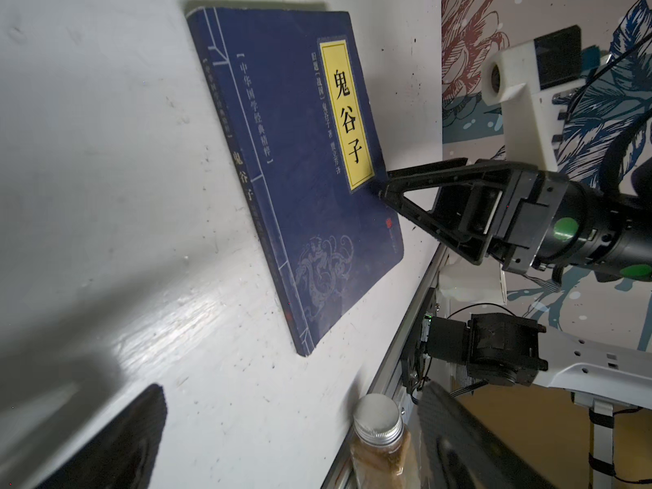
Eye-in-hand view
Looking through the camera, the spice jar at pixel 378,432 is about 24 centimetres away.
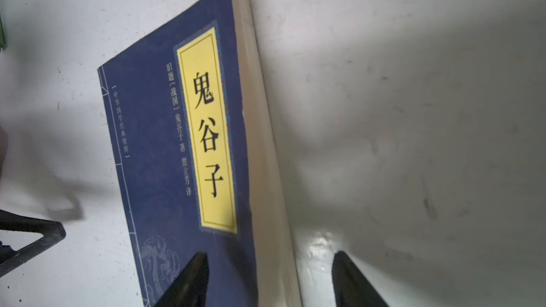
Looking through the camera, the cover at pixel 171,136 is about 13 centimetres away.
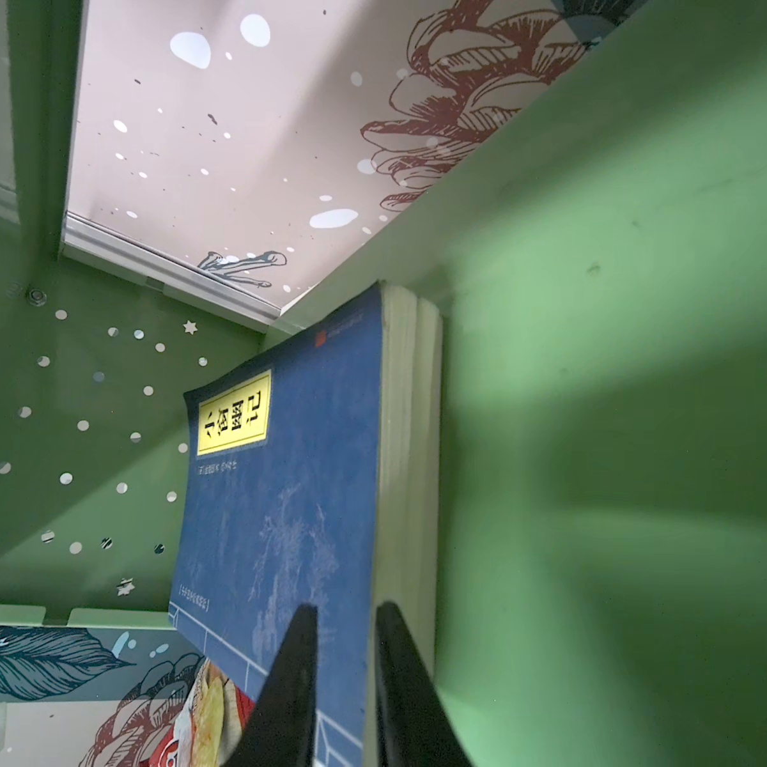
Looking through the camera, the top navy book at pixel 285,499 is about 16 centimetres away.
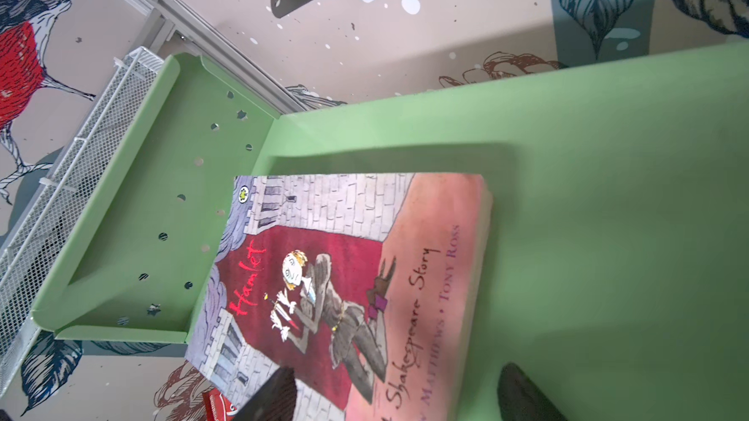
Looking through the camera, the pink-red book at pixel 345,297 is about 14 centimetres away.
